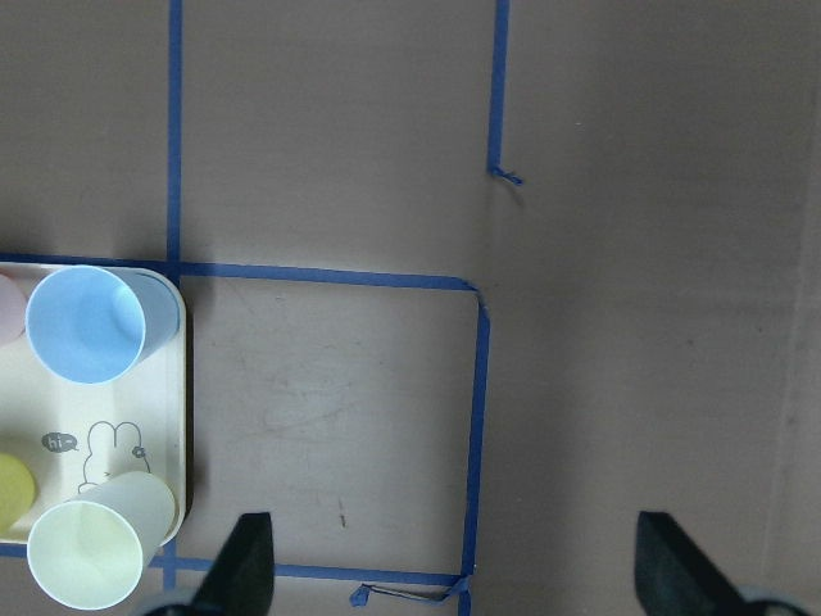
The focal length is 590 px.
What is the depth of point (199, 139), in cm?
43.5
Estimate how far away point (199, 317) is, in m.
0.45
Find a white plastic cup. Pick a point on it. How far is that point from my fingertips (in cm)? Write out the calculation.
Where the fingertips would meet: at (459, 523), depth ~ 16.0 cm
White plastic cup: at (93, 546), depth ~ 42.3 cm
Ahead = object depth - fingertip depth = 42.3 - 16.0 = 26.3 cm
Right of the fingertips ~ -24.3 cm
Down from the fingertips ~ 11.2 cm
Total distance = sqrt(ahead**2 + right**2 + down**2) = sqrt(26.3**2 + (-24.3)**2 + 11.2**2) = 37.5 cm
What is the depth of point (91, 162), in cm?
43.7
